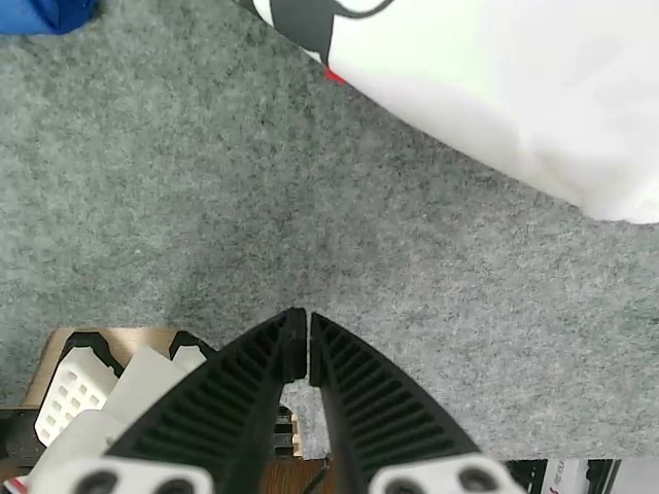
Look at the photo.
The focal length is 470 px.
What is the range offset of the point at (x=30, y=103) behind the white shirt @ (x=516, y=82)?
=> 7.8 centimeters.
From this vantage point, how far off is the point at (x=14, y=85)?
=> 19.6 centimeters.
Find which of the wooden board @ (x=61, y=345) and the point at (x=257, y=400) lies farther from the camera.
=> The wooden board @ (x=61, y=345).
